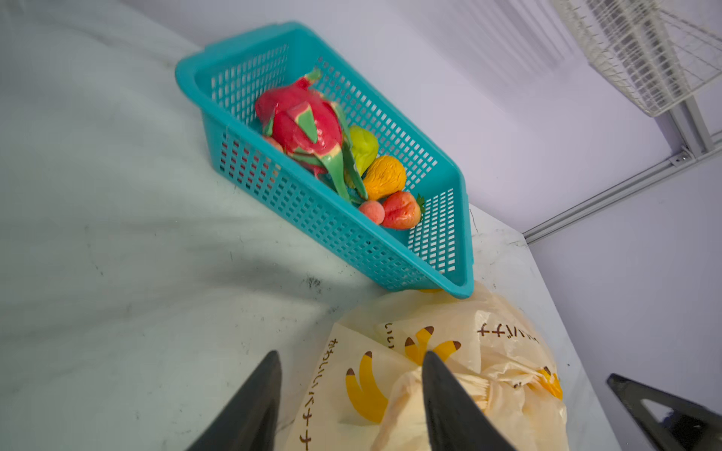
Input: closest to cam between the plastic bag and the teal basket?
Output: the plastic bag
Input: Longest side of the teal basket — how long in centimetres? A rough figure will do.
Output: approximately 35 centimeters
